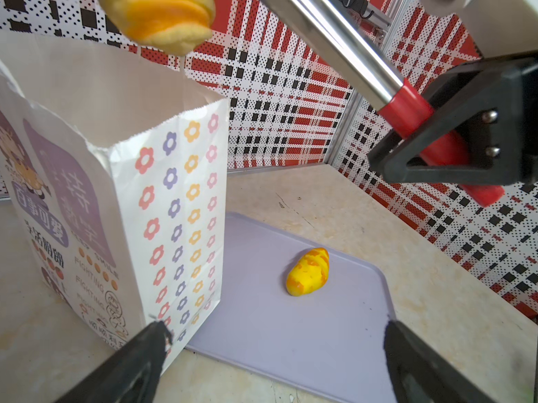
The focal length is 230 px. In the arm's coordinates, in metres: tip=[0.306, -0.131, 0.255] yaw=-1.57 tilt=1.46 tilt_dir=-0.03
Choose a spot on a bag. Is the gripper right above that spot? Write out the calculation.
Bag: pixel (99, 154)
Going straight down, the gripper lands: below the image
Error right in the image ~ -0.089 m
Error up in the image ~ 0.048 m
Image right, in the arm's axes = (cos(yaw), sin(yaw)) = (cos(-1.57), sin(-1.57)) = (0.001, -1.000)
Image up, in the arm's axes = (-sin(yaw), cos(yaw)) = (1.000, 0.001)
Move = error right * image right + error up * image up = -0.089 * (0.001, -1.000) + 0.048 * (1.000, 0.001) = (0.048, 0.089) m
Target = tip + move = (0.306, -0.131) + (0.048, 0.089) = (0.354, -0.042) m
Length of the move = sqrt(0.048**2 + 0.089**2) = 0.101 m
Lined up (within 0.02 m)? 0.101 >= 0.02, so no
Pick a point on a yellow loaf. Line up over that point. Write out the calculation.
Yellow loaf: pixel (310, 272)
Going straight down, the gripper lands: below the image
Error right in the image ~ 0.123 m
Error up in the image ~ 0.227 m
Image right, in the arm's axes = (cos(yaw), sin(yaw)) = (cos(-1.57), sin(-1.57)) = (0.001, -1.000)
Image up, in the arm's axes = (-sin(yaw), cos(yaw)) = (1.000, 0.001)
Move = error right * image right + error up * image up = 0.123 * (0.001, -1.000) + 0.227 * (1.000, 0.001) = (0.227, -0.123) m
Target = tip + move = (0.306, -0.131) + (0.227, -0.123) = (0.533, -0.254) m
Length of the move = sqrt(0.227**2 + (-0.123)**2) = 0.258 m
Lined up to begin with (within 0.02 m)? 0.258 >= 0.02, so no
